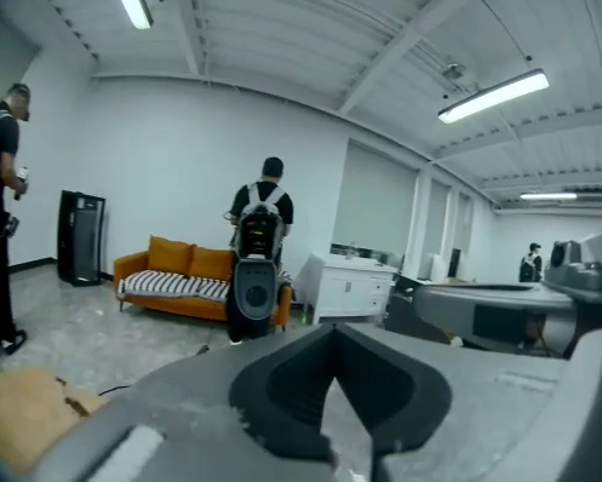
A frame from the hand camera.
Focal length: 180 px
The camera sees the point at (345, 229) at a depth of 8ft.
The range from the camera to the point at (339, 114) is 7ft.
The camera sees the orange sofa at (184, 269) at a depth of 6ft.
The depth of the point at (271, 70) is 6ft.
